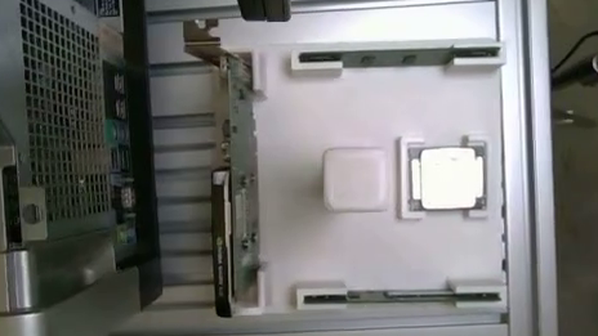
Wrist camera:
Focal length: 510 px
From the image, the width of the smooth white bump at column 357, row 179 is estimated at 0.029 m.
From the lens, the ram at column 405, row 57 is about 0.351 m away.
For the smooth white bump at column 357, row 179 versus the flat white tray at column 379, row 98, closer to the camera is the smooth white bump.
